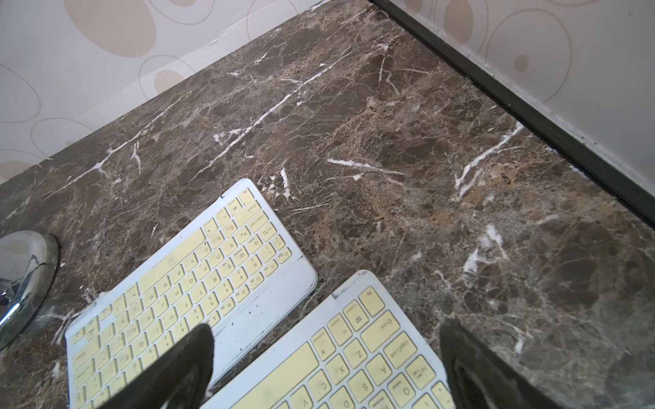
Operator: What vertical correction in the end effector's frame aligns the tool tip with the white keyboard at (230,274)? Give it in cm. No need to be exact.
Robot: You'd move 7 cm down.
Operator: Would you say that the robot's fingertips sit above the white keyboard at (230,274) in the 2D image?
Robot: No.
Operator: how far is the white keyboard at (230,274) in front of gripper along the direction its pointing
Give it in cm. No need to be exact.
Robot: Close to 11 cm.
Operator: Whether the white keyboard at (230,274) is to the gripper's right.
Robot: no
